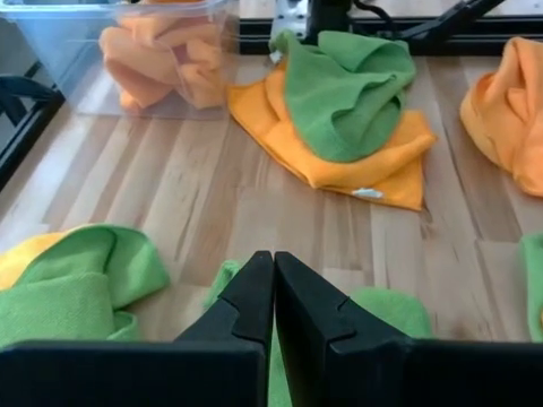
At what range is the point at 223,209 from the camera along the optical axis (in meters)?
0.372

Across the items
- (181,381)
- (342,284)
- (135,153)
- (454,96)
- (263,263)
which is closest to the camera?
(181,381)

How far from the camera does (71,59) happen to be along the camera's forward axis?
399 mm

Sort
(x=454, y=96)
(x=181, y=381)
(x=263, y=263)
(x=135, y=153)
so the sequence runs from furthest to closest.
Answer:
(x=454, y=96) > (x=135, y=153) > (x=263, y=263) > (x=181, y=381)

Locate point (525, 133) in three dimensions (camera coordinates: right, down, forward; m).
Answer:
(0.270, -0.074, 0.412)

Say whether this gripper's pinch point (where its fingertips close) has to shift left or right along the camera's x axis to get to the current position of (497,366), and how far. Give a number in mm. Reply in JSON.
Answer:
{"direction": "right", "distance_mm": 21}

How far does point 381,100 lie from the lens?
0.421 metres

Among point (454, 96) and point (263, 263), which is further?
point (454, 96)

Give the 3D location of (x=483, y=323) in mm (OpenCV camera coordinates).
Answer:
(165, 94, 297)

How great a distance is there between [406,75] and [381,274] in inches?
10.85

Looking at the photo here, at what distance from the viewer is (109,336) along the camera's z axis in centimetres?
25.2

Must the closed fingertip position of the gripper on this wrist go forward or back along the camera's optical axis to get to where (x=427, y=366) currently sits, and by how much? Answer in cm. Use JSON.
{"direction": "back", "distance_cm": 7.4}

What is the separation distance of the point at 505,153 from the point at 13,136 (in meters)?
0.561

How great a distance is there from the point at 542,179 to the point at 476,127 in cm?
8.3

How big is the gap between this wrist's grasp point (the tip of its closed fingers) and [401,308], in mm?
211

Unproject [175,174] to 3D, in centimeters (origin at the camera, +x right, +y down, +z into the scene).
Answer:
(-10.8, -3.2, 40.4)

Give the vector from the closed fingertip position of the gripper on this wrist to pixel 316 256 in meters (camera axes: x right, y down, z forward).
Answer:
(0.039, 0.028, 0.228)

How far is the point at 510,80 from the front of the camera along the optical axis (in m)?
0.456

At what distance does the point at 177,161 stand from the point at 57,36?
18.2 centimetres

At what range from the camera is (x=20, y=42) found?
2.423 m

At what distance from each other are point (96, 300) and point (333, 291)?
24.2 cm

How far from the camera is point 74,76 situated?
421 millimetres

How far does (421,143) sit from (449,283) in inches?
5.69

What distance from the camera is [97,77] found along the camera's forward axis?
0.418 metres

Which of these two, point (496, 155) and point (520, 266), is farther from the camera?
point (496, 155)

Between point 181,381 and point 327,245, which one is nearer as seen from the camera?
point 181,381

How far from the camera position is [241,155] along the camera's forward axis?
419mm
